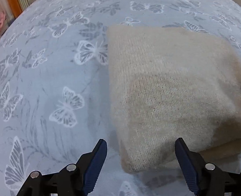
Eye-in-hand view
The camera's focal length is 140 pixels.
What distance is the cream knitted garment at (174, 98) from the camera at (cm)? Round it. Maybe 13 cm.
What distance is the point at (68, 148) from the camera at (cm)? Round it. About 18 cm from the camera.
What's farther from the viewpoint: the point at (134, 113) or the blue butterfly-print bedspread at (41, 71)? The blue butterfly-print bedspread at (41, 71) is more distant.
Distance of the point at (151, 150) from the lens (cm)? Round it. It's roughly 12 cm from the lens.
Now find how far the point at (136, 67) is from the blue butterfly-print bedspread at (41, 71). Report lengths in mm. Around 234 mm, point to point.
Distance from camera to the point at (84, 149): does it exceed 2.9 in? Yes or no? Yes
